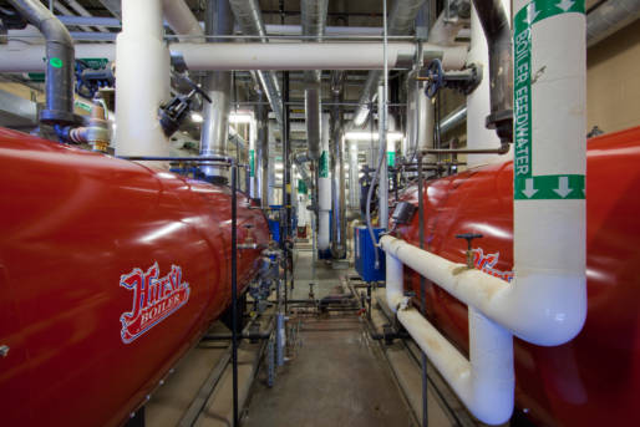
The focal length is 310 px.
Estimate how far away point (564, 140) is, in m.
0.982
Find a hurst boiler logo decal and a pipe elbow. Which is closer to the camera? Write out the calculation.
Hurst boiler logo decal: at (151, 299), depth ≈ 130.7 cm
Pipe elbow: at (548, 308), depth ≈ 98.9 cm
Comparison: 98.9 < 130.7
Closer to the camera: pipe elbow
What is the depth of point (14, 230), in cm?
95.7
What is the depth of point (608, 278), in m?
1.087
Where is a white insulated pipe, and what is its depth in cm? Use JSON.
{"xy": [311, 56], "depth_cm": 292.7}
